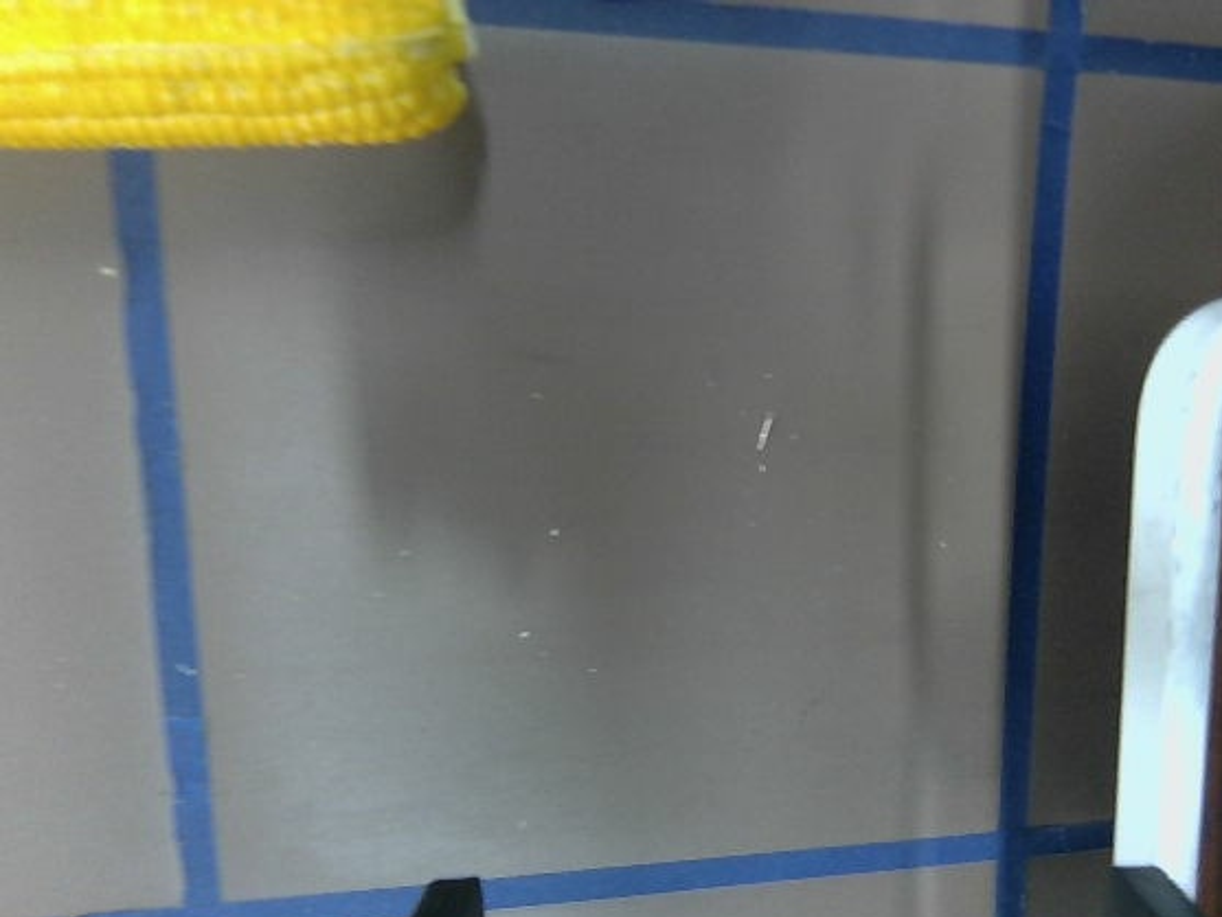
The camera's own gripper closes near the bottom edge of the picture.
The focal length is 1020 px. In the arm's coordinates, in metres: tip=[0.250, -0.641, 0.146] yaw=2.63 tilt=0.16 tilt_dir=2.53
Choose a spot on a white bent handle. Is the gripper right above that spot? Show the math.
White bent handle: pixel (1201, 363)
Spot straight below the gripper: (672, 659)
Gap right in the image: about 0.081 m
Gap up in the image: about 0.082 m
Image right, in the arm's axes = (cos(yaw), sin(yaw)) = (cos(2.63), sin(2.63)) = (-0.872, 0.490)
Image up, in the arm's axes = (-sin(yaw), cos(yaw)) = (-0.490, -0.872)
Move = gap right * image right + gap up * image up = 0.081 * (-0.872, 0.490) + 0.082 * (-0.490, -0.872) = (-0.111, -0.032) m
New position = tip + move = (0.250, -0.641) + (-0.111, -0.032) = (0.139, -0.673) m
Distance to move = sqrt((-0.111)^2 + (-0.032)^2) = 0.116 m
Lined up (within 0.02 m)? 0.116 >= 0.02, so no
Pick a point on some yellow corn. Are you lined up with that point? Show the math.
Yellow corn: pixel (139, 75)
Spot straight below the gripper: (672, 659)
Gap right in the image: about -0.123 m
Gap up in the image: about 0.153 m
Image right, in the arm's axes = (cos(yaw), sin(yaw)) = (cos(2.63), sin(2.63)) = (-0.872, 0.490)
Image up, in the arm's axes = (-sin(yaw), cos(yaw)) = (-0.490, -0.872)
Move = gap right * image right + gap up * image up = -0.123 * (-0.872, 0.490) + 0.153 * (-0.490, -0.872) = (0.032, -0.194) m
New position = tip + move = (0.250, -0.641) + (0.032, -0.194) = (0.282, -0.835) m
Distance to move = sqrt(0.032^2 + (-0.194)^2) = 0.197 m
Lined up (within 0.02 m)? 0.197 >= 0.02, so no
